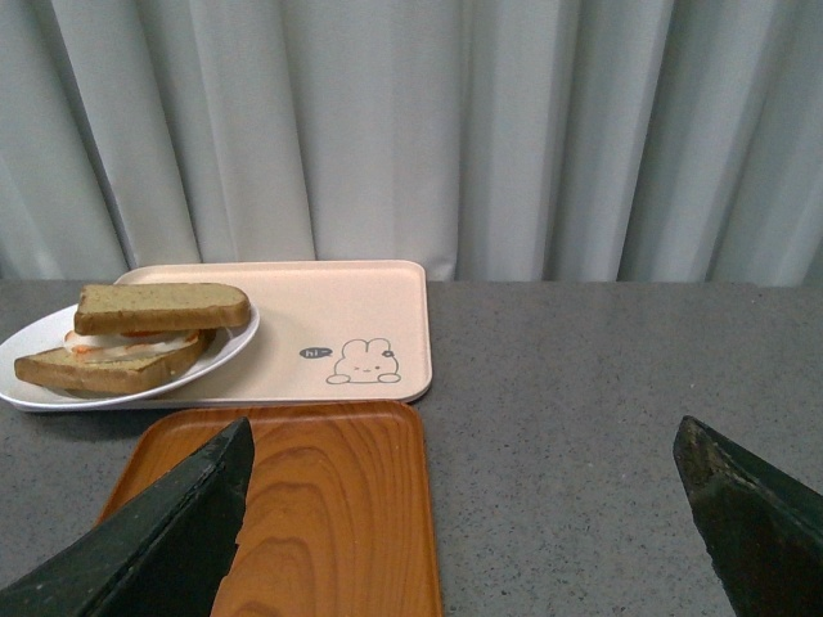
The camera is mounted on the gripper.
fingertips → the slice at (152, 307): 43 cm.
